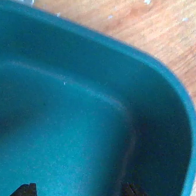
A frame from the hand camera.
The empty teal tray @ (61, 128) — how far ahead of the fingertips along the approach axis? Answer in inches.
Looks like 3.2 inches.

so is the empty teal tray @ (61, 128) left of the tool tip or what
Yes

